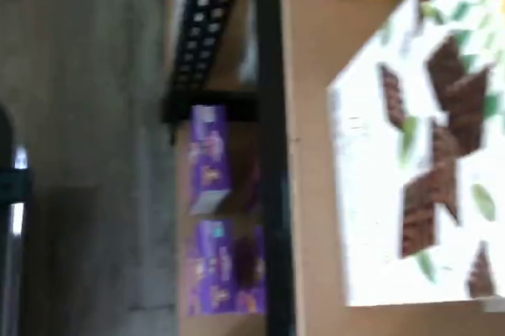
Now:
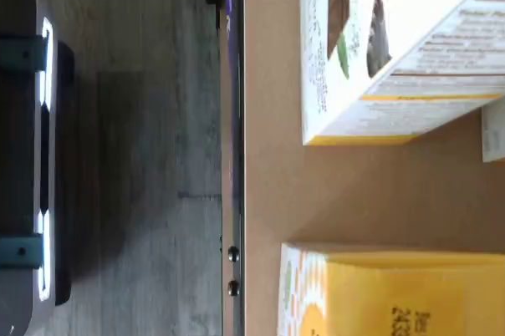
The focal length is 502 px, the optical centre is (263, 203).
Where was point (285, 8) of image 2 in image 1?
[326, 194]
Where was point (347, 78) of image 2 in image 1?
[433, 282]
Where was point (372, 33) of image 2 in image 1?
[475, 271]
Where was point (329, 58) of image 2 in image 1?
[401, 258]
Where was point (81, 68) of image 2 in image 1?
[32, 182]
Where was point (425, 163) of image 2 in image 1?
[444, 319]
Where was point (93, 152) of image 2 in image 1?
[41, 267]
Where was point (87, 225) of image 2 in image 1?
out of view
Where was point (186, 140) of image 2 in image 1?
[138, 252]
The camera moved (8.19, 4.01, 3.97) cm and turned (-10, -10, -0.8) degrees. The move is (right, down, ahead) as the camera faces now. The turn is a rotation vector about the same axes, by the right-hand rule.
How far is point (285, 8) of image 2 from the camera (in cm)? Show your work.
Match in image 1: (326, 194)
Lens distortion: small
Without the rotation = (326, 194) rotated by (10, 10, 0.8) degrees = (421, 104)
Parallax in x = 421 − 285 = 136 px
Pixels from centre = 421 − 263 = 158 px
Depth = (focal length × move right − pixels from centre × move ahead) / parallax = (502 × 8.19 − 158 × 3.97) / 136 = (4111.38 − 627.26) / 136 = 3484.12 / 136 = 25.6 cm
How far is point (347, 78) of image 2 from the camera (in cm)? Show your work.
Match in image 1: (433, 282)
Lens distortion: small
Without the rotation = (433, 282) rotated by (10, 10, 0.8) degrees = (534, 199)
Parallax in x = 534 − 347 = 187 px
Pixels from centre = 534 − 263 = 271 px
Depth = (focal length × move right − pixels from centre × move ahead) / parallax = (502 × 8.19 − 271 × 3.97) / 187 = (4111.38 − 1075.87) / 187 = 3035.51 / 187 = 16.2 cm
